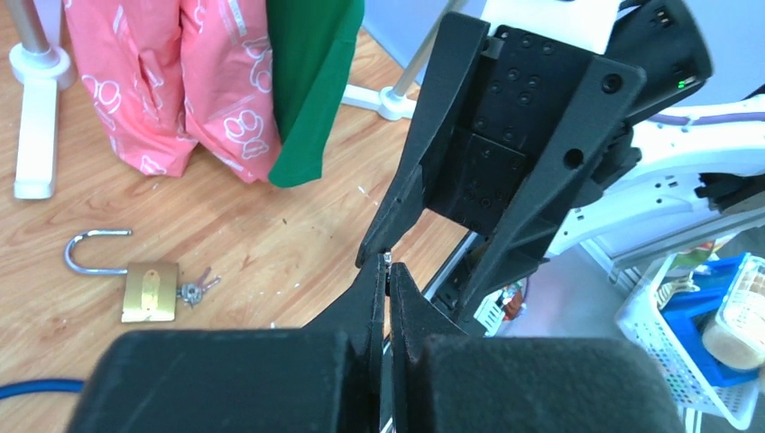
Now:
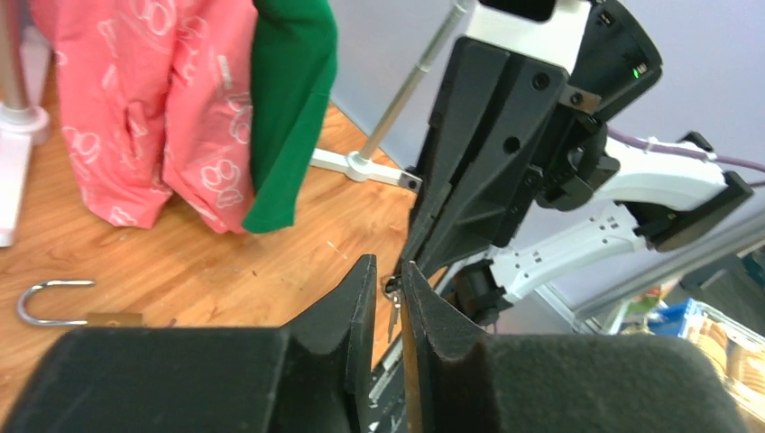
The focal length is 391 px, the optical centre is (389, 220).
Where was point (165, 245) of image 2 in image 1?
[196, 193]
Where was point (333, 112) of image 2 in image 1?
[365, 40]
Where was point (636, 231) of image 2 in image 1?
[699, 192]
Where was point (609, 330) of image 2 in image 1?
[650, 281]
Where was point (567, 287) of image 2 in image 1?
[611, 236]
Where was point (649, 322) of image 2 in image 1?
[695, 275]
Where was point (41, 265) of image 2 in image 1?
[82, 215]
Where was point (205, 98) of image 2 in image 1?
[219, 46]
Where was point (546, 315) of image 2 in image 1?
[584, 264]
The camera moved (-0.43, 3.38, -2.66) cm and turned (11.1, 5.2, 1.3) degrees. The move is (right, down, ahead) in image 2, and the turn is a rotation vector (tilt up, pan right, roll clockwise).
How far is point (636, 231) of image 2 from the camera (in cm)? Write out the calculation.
Same point in image 1: (699, 192)
Lens distortion: small
Corrected for the turn = (699, 192) rotated by (-11.1, -5.2, -1.3) degrees = (646, 261)
Disparity in y = 261 − 231 = 30 px
Pixels from centre = 261 − 220 = 41 px
Depth = (focal length × move down − pixels from centre × move ahead) ÷ disparity = (391 × 3.38 − 41 × (-2.66)) ÷ 30 = (1321.58 − (-109.06)) ÷ 30 = 1430.64 ÷ 30 = 47.7 cm
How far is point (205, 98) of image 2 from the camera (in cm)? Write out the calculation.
Same point in image 1: (219, 46)
Lens distortion: small
Corrected for the turn = (219, 46) rotated by (-11.1, -5.2, -1.3) degrees = (184, 129)
Disparity in y = 129 − 98 = 31 px
Pixels from centre = 129 − 220 = -91 px
Depth = (focal length × move down − pixels from centre × move ahead) ÷ disparity = (391 × 3.38 − (-91) × (-2.66)) ÷ 31 = (1321.58 − 242.06) ÷ 31 = 1079.52 ÷ 31 = 34.8 cm
